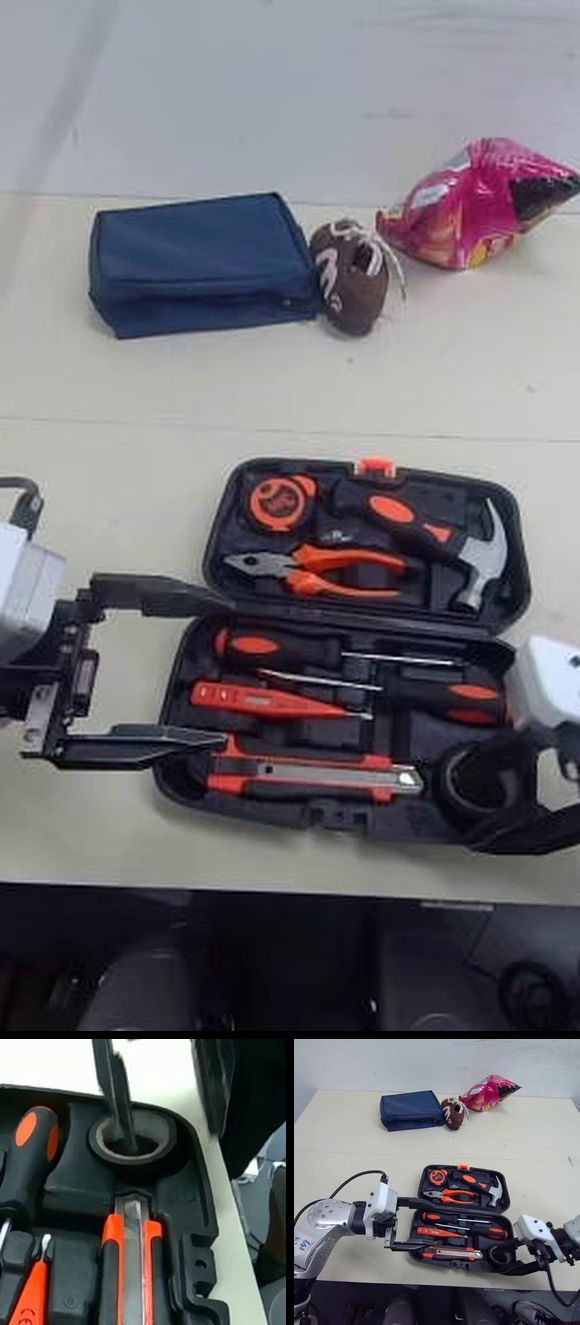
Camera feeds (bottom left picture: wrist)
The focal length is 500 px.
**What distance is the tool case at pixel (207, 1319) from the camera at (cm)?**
20.6 cm

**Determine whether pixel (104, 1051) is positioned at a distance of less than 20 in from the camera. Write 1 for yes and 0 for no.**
1

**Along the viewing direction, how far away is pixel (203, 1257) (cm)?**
22.7 cm

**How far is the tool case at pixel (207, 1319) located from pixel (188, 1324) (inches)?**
0.3 in

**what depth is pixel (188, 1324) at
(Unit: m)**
0.204 m

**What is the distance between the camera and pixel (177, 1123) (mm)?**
305 mm

